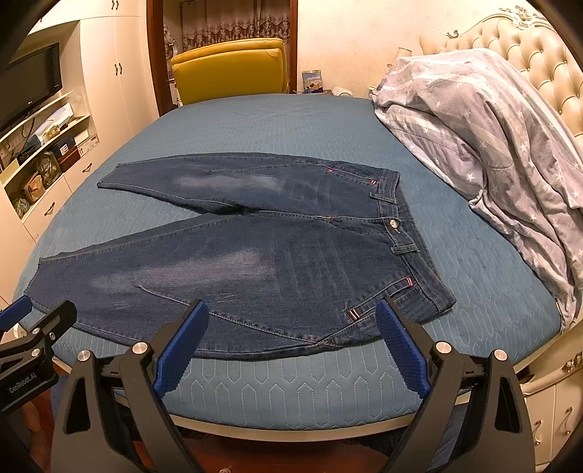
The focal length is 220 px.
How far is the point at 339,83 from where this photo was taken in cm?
191.3

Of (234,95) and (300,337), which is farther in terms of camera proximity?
(234,95)

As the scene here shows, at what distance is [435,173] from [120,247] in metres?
0.887

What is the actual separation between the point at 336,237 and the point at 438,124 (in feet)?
2.061

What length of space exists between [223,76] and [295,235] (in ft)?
5.269

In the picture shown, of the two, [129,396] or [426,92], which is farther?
[426,92]

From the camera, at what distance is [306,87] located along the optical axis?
1856 mm

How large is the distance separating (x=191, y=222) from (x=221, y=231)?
0.071 metres

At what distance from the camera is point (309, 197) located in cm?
42.3

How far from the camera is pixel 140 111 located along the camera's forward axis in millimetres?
1818

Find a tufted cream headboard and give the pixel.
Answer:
(517,55)

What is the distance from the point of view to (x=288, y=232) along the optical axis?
0.359 metres

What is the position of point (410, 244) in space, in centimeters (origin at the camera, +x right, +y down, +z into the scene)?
(20.1, 0.7, 34.6)

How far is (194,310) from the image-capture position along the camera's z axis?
0.328 ft

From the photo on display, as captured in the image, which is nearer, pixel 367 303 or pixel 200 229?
pixel 367 303

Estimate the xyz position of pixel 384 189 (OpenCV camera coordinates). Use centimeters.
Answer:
(20.1, -11.1, 45.0)

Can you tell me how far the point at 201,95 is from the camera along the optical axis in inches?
55.21

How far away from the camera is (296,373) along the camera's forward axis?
0.251 meters
